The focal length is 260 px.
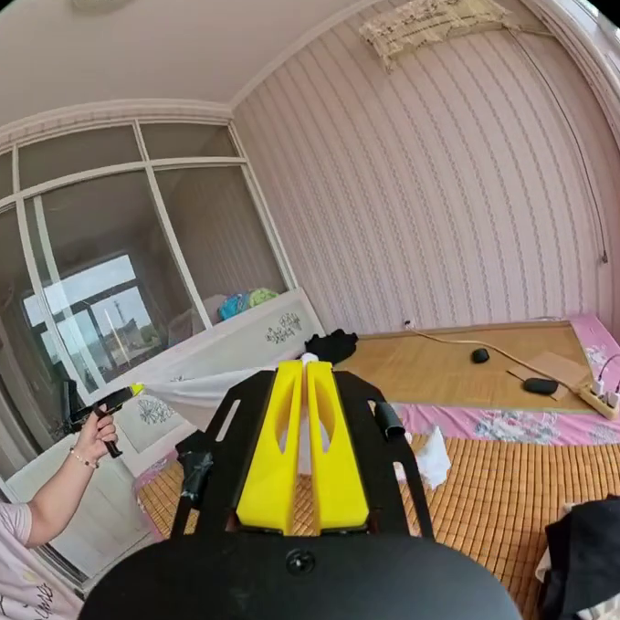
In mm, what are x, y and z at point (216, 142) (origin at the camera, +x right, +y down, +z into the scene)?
(-825, -1595, 2077)

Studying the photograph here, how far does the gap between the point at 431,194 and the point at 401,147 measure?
13.69 inches

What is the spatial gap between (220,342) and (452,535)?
148.0 cm

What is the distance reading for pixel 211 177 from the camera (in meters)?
2.062

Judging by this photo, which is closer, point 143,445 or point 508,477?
point 508,477

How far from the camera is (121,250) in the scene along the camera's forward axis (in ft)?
5.024

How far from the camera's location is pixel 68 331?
1177 mm

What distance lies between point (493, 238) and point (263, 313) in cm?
154.7

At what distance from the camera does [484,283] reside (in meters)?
1.368

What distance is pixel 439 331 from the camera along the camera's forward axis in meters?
1.544

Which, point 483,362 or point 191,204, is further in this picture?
point 191,204

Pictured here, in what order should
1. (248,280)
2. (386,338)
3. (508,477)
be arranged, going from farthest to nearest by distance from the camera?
1. (248,280)
2. (386,338)
3. (508,477)

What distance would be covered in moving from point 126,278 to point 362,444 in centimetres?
197.7

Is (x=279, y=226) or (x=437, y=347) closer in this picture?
(x=437, y=347)

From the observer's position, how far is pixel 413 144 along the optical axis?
134.7 centimetres

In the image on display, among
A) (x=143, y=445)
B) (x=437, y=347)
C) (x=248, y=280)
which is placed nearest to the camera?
(x=143, y=445)

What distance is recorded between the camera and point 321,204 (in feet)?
6.185

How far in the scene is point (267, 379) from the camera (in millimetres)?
101

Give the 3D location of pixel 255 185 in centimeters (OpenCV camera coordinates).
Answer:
(-46.7, -111.9, 215.9)

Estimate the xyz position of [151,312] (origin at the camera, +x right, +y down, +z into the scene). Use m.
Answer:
(-1.101, -0.020, 1.592)

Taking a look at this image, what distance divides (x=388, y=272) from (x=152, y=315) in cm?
166.0

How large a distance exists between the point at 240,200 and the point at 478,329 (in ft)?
6.927

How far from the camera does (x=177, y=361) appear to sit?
1306 mm
